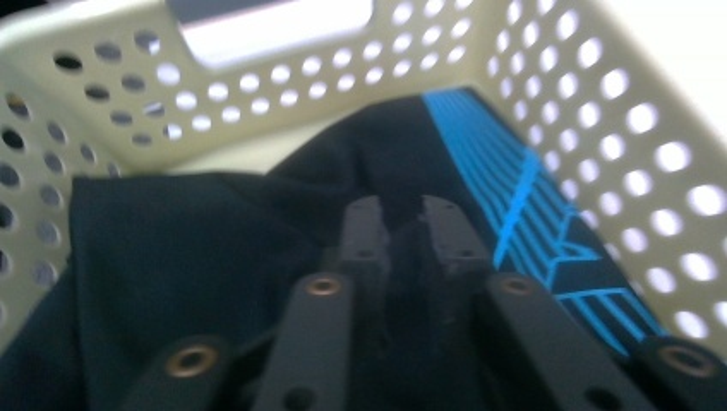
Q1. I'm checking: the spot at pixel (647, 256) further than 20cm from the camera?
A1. No

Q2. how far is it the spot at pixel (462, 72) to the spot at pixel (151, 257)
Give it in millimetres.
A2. About 170mm

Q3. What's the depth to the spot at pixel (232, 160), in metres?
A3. About 0.198m

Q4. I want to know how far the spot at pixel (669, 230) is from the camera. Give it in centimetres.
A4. About 11.6cm

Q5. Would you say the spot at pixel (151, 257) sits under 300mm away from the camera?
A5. Yes

